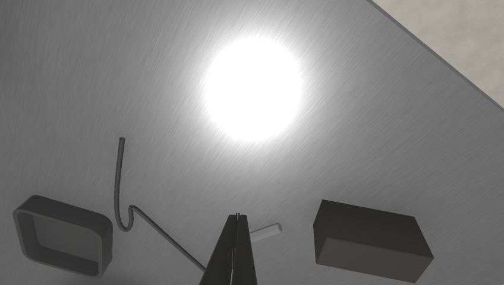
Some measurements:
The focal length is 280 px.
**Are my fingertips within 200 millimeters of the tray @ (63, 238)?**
No

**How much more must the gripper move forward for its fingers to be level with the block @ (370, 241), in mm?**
53 millimeters

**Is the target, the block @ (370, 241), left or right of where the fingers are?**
Right

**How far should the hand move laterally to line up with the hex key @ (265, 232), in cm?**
Right by 1.9 centimeters

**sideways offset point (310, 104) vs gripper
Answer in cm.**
Right by 4.8 centimeters

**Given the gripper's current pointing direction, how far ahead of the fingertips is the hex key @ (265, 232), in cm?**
10.0 centimeters

